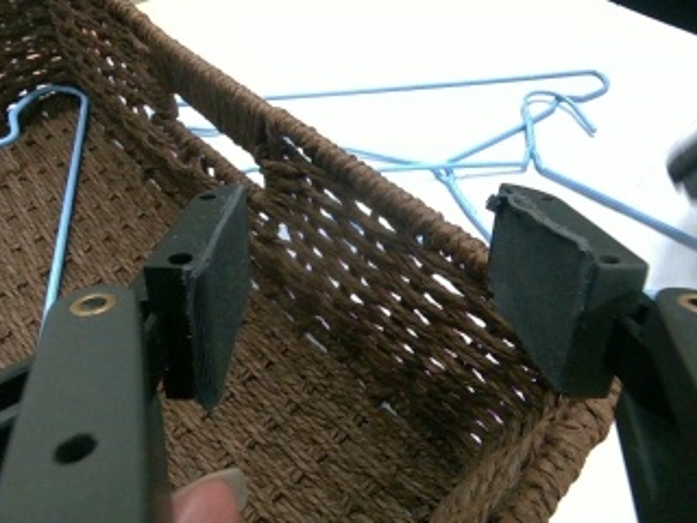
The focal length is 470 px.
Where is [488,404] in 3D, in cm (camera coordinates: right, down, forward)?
(5.1, 5.2, 17.2)

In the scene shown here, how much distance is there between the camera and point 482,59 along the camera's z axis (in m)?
0.439

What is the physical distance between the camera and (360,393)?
0.231 m

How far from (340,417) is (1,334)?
0.174m

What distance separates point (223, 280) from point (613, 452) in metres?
0.223

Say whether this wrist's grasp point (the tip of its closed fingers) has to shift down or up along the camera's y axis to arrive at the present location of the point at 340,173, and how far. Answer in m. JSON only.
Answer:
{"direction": "up", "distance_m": 0.027}

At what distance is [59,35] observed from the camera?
305 millimetres

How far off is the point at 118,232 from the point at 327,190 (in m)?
0.158

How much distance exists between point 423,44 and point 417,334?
356 millimetres

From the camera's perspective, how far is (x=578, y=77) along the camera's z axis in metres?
0.434

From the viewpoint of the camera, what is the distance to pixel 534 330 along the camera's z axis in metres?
0.096

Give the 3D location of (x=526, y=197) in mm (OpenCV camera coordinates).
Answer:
(39, -14, 105)

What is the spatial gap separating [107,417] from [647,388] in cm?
7.7

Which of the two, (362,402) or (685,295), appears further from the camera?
(362,402)

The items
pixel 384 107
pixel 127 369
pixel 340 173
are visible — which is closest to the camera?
pixel 127 369

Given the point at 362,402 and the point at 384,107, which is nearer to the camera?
the point at 362,402

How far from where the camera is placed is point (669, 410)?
0.070 m

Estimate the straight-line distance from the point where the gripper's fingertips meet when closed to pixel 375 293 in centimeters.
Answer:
8.2

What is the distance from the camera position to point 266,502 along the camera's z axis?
19.8cm

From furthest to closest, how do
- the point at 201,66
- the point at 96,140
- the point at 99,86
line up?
the point at 96,140, the point at 99,86, the point at 201,66

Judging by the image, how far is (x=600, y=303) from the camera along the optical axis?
0.080 m

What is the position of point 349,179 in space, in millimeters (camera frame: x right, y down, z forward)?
(0, -29, 169)

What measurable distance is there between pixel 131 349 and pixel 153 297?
0.046 ft

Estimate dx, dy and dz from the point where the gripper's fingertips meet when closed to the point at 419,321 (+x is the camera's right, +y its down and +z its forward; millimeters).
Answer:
(24, 27, 69)

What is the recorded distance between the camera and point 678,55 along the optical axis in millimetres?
471

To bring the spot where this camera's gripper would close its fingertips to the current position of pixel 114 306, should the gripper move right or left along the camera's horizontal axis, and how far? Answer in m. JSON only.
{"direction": "left", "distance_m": 0.040}

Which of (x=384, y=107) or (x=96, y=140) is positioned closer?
(x=96, y=140)
